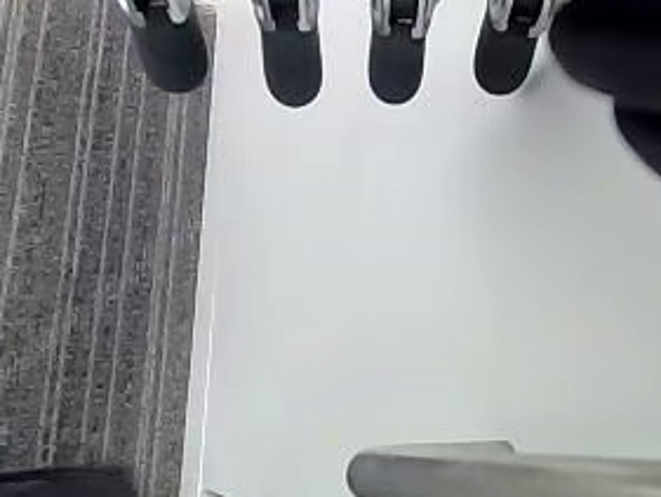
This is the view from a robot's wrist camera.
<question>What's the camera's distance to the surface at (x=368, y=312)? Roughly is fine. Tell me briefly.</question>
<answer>0.28 m, roughly.</answer>
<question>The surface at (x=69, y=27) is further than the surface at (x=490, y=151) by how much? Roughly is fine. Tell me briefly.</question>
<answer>I'd say 0.44 m.</answer>
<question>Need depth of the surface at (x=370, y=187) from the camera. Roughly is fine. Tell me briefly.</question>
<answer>About 0.29 m.</answer>
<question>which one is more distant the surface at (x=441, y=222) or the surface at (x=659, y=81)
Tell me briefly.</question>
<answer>My answer is the surface at (x=441, y=222).</answer>
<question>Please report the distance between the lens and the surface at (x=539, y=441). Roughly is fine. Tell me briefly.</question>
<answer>It's about 0.17 m away.</answer>
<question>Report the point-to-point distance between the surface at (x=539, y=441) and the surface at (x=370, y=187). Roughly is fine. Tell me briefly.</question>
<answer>That's roughly 0.14 m.</answer>
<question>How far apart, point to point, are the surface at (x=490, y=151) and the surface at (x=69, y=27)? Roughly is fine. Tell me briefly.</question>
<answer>Looks like 0.54 m.</answer>
